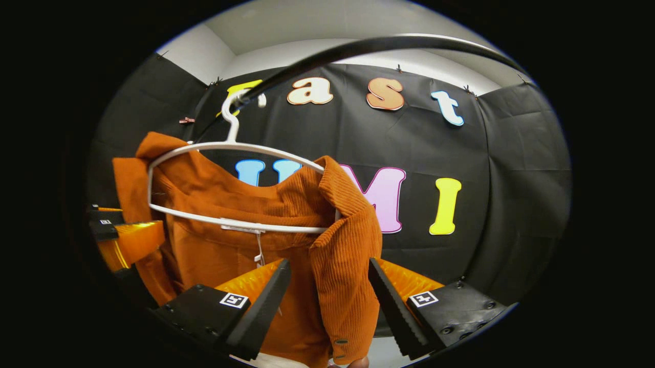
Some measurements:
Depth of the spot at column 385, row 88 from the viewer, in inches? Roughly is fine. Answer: 28 in.
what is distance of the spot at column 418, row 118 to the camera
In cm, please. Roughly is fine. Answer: 67 cm.
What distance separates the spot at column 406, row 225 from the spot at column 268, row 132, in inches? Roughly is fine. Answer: 31 in.
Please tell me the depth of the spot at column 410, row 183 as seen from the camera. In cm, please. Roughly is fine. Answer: 65 cm.
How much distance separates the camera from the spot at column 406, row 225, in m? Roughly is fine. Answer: 0.64 m.
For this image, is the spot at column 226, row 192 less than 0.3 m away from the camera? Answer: Yes.
